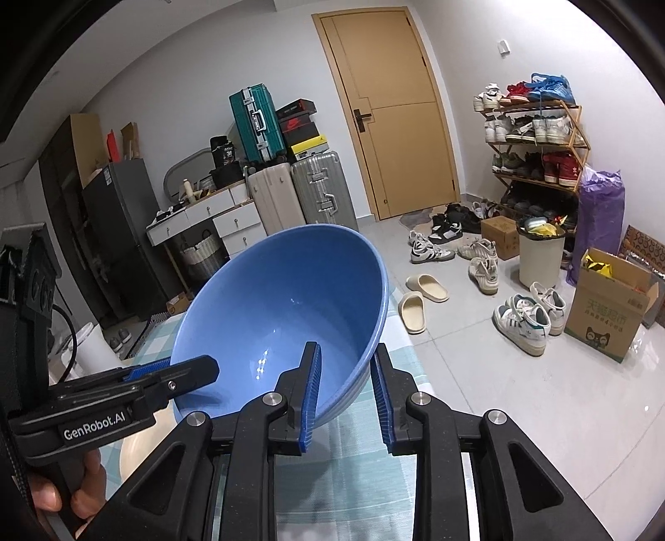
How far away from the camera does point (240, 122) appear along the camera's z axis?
54.91 inches

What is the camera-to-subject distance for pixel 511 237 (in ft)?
3.810

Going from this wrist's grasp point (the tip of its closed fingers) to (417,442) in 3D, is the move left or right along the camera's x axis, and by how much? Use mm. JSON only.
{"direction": "right", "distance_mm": 20}

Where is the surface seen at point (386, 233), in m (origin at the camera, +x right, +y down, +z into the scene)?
(0.335, -0.424, 1.991)

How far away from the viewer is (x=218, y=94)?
1.521 metres

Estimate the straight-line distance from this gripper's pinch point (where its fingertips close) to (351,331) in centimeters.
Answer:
5.1

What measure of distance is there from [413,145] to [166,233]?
224.5cm

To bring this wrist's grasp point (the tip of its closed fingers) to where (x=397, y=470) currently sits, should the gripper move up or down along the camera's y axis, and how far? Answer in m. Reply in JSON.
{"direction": "down", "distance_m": 0.152}

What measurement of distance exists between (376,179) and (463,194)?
0.941 metres

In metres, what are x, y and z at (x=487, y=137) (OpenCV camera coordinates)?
(0.873, -0.909, 1.180)

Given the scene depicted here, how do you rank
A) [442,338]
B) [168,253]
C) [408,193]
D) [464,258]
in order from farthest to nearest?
[408,193] → [168,253] → [464,258] → [442,338]

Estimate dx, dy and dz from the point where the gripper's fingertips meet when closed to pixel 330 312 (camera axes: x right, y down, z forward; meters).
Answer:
(-0.012, -0.016, 0.067)

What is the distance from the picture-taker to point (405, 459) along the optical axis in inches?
8.54

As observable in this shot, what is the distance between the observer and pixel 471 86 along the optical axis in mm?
1425

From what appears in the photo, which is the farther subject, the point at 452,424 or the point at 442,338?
the point at 442,338

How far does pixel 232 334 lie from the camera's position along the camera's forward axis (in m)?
0.199

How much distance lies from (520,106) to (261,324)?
1589 mm

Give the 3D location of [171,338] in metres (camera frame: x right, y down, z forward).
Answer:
(-0.465, 0.138, 0.556)

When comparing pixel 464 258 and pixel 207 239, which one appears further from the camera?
pixel 207 239

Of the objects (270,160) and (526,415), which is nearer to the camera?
(526,415)

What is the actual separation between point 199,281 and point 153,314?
64.6cm

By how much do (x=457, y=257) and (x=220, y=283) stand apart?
4.630 feet

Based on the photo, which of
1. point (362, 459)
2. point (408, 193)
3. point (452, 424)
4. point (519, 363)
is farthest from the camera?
point (408, 193)

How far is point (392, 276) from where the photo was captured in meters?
1.410

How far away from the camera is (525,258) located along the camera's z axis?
934mm

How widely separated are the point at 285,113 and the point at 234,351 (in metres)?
1.917

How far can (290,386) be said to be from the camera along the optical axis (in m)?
0.087
